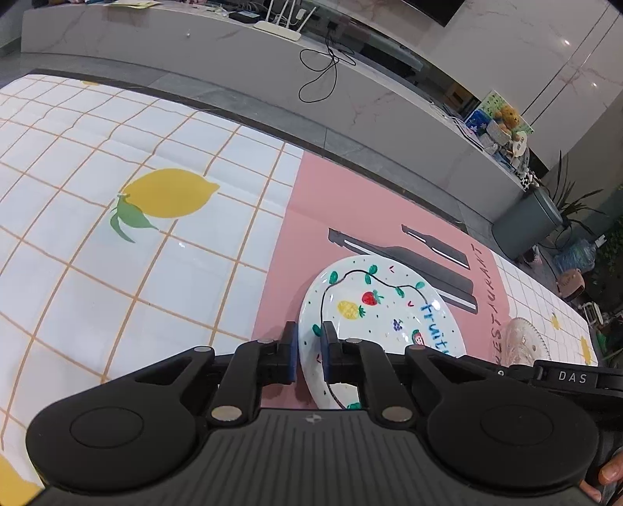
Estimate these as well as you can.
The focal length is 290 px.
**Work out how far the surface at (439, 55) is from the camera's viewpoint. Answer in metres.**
Close to 1.026 metres.

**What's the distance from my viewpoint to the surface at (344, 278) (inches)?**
Maybe 7.9 inches.

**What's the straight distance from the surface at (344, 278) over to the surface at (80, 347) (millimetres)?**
The distance is about 172 millimetres.

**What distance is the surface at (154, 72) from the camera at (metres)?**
Around 0.934 metres.

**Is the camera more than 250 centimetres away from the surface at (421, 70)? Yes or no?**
No.

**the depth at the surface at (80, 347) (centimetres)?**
Looks like 10.9 centimetres.

